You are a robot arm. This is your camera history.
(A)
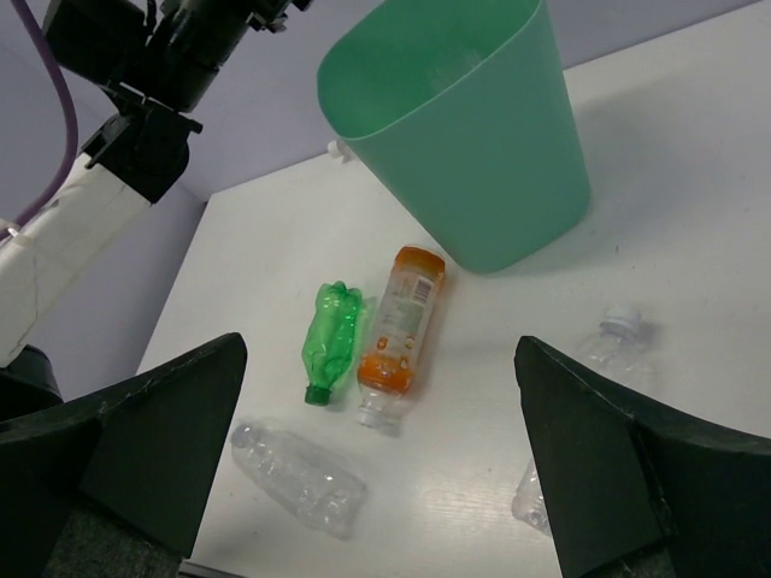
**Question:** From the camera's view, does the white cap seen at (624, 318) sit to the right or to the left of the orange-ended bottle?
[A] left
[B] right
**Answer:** [B] right

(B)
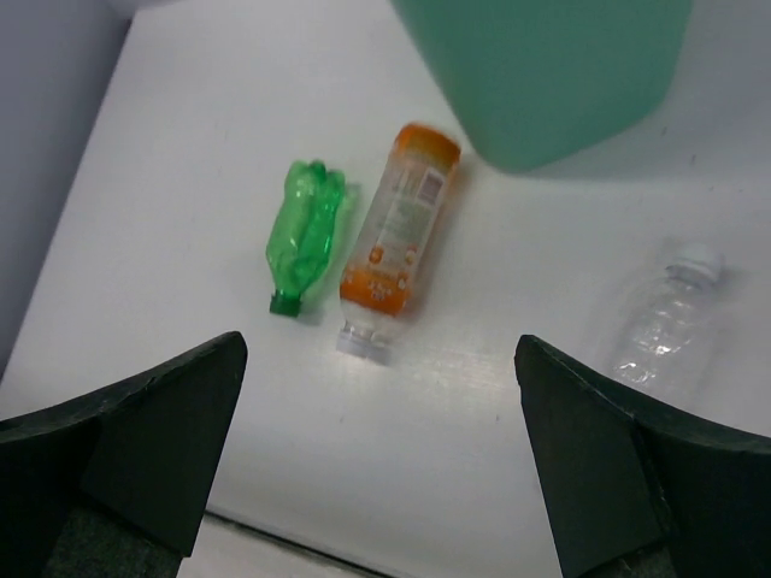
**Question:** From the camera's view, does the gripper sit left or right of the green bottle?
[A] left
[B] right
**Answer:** [B] right

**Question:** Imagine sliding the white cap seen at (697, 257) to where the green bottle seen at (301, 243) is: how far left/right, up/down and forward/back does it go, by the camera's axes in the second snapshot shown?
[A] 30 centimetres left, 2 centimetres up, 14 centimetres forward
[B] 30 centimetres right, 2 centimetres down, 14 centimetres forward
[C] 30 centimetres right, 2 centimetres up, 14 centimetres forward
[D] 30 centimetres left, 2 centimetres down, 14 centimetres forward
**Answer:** [A] 30 centimetres left, 2 centimetres up, 14 centimetres forward

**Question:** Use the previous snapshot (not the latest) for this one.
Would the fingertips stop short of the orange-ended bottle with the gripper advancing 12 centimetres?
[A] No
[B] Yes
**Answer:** [B] Yes

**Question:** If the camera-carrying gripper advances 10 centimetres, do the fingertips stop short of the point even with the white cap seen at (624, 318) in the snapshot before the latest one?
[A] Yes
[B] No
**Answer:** [A] Yes

